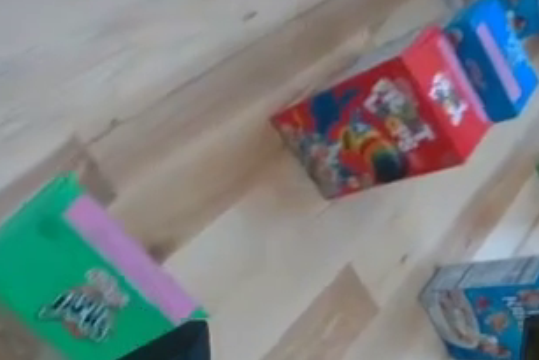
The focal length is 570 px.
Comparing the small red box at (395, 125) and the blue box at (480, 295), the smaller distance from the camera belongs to the small red box.
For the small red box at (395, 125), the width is 0.075 metres.
